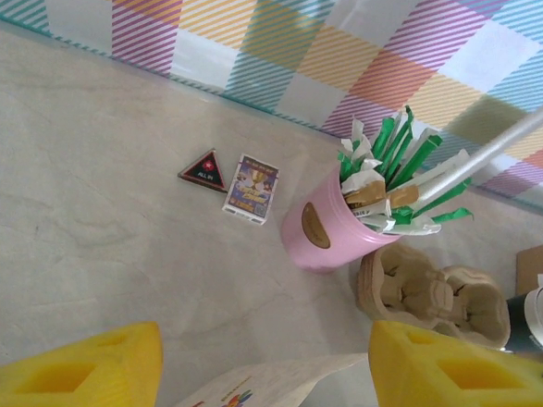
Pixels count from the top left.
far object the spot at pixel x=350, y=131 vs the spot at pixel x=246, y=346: The spot at pixel x=350, y=131.
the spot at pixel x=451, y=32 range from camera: 455mm.
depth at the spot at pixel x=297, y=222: 453mm.
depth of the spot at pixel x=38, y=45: 488mm.
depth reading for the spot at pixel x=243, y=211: 478mm.
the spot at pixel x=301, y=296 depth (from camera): 475mm.
